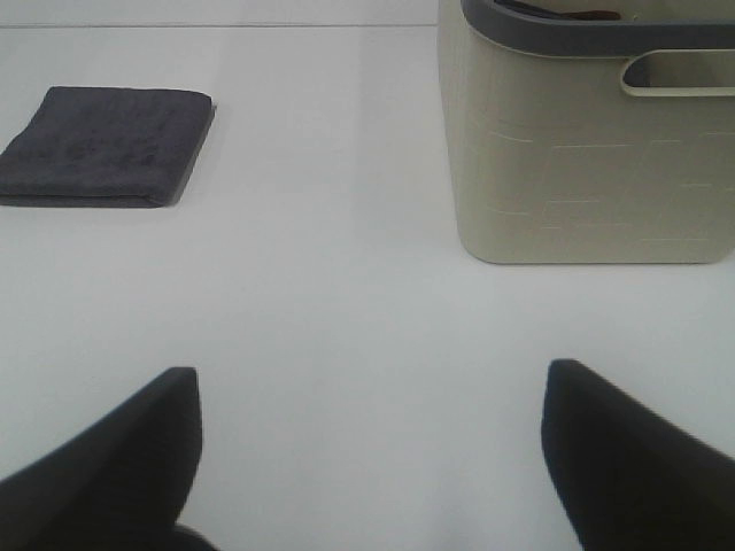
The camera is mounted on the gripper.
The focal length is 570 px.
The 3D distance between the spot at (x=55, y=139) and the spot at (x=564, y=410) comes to 528 mm.
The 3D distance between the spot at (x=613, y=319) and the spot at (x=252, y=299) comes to 262 mm.
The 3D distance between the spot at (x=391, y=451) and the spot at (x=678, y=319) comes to 225 mm.
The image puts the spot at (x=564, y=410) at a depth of 110 mm.
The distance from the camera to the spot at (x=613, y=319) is 412 mm.
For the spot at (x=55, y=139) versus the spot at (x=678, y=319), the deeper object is the spot at (x=55, y=139).
